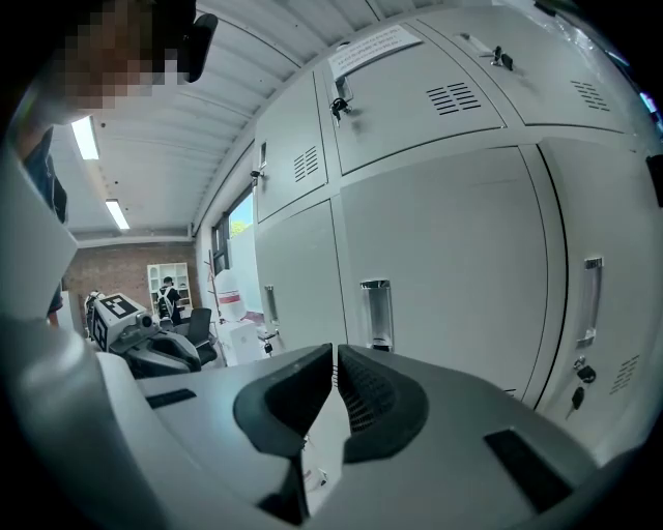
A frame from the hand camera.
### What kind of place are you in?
An indoor workspace with metal cabinets

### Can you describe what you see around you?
A bank of light grey metal cabinets fills the right side of the view, with dark gripper jaws in front of it at the bottom. On the left, a person with a blurred face is close by, and further back there are a dark office chair, a white shelf unit, another person in dark clothing and some equipment with black-and-white square markers. Long ceiling lights hang above, and there is a brick wall at the far end.

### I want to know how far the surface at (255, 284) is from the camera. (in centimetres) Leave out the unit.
204.3

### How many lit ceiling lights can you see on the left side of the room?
There are two lit ceiling lights.

